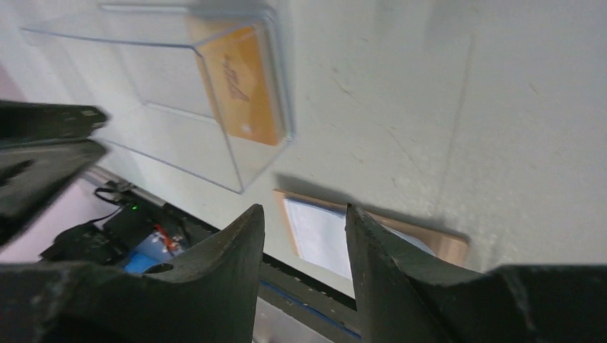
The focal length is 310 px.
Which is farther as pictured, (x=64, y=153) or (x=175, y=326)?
(x=64, y=153)

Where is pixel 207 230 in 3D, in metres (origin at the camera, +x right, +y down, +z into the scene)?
(-0.141, 0.083, 0.443)

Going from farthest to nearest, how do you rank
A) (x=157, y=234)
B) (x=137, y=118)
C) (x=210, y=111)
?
(x=157, y=234)
(x=137, y=118)
(x=210, y=111)

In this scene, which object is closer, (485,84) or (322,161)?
(485,84)

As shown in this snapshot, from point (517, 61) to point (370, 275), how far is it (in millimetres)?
113

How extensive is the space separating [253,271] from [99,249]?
0.45m

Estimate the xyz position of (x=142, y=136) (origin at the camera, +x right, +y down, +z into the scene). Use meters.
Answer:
(-0.197, -0.045, 0.370)

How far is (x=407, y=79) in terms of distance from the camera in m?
0.16

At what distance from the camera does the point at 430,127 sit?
0.557 ft

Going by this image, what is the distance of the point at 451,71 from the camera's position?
0.15 metres

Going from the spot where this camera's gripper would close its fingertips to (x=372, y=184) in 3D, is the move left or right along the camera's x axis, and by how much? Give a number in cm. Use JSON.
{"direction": "right", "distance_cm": 4.8}

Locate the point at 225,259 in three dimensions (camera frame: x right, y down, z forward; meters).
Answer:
(-0.021, 0.022, 0.079)

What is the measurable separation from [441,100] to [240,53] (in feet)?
0.40

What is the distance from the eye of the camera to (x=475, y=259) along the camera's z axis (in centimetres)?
20.9

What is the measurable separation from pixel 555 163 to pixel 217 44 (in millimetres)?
203

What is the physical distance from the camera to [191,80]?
10.08 inches

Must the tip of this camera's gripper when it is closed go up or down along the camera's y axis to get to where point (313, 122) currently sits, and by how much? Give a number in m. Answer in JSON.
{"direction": "up", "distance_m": 0.052}

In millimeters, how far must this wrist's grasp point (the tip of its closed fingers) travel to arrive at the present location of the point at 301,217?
144

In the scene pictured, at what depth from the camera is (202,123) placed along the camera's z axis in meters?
0.28

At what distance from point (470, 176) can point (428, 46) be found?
0.252 feet

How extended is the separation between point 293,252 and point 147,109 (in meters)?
0.22

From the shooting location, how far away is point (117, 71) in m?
0.31

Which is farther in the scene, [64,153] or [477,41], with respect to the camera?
[64,153]

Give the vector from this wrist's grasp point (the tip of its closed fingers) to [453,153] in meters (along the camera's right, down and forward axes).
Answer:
(0.083, -0.028, 0.022)

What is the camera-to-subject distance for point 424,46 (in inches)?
5.77

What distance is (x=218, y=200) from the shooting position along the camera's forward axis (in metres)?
0.37

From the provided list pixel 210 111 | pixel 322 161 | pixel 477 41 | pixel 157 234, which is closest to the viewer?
pixel 477 41
